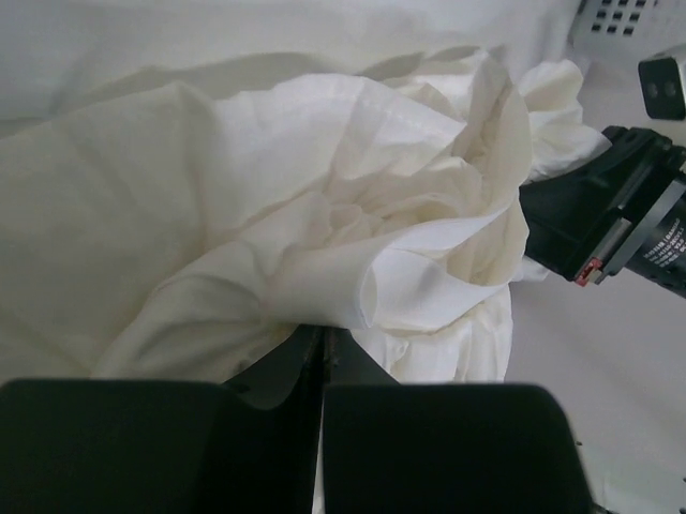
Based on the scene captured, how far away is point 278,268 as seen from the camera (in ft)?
0.434

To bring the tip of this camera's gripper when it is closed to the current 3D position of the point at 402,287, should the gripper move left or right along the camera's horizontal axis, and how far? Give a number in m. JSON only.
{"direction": "right", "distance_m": 0.029}

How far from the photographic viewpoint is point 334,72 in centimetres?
15.7

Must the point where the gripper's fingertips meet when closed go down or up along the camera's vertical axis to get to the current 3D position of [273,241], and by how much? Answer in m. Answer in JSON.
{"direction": "up", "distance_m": 0.023}

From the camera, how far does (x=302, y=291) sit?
130mm

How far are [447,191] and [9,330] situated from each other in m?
0.166

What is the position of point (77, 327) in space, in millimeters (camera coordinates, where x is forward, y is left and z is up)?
(103, 66, -16)

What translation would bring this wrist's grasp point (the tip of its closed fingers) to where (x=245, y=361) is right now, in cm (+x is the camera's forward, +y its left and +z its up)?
(-2.5, 2.3, -1.3)

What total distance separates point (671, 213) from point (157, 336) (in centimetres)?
29.7

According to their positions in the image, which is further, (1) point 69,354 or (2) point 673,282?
(2) point 673,282

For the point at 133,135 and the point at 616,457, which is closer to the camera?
the point at 133,135

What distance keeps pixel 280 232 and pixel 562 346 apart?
2.558ft

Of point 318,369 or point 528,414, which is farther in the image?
point 318,369

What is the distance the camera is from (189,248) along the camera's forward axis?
12.0 cm

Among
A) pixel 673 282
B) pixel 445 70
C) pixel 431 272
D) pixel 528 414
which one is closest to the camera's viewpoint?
pixel 528 414

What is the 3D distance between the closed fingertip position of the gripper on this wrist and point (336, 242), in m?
0.024

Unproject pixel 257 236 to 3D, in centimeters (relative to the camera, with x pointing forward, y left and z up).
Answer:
(12.8, 2.6, 0.8)

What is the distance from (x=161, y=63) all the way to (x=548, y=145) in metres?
0.225

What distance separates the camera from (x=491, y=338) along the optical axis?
21.7 centimetres

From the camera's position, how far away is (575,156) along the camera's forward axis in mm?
263

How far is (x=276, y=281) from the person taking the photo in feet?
0.429

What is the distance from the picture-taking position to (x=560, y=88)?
0.801ft

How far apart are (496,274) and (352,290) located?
0.106m

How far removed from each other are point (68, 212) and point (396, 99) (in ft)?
0.401

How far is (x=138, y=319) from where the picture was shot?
0.353 ft

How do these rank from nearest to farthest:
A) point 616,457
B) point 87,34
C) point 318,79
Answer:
1. point 87,34
2. point 318,79
3. point 616,457

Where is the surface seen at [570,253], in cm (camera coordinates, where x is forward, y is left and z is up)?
(27.6, -15.0, 0.5)
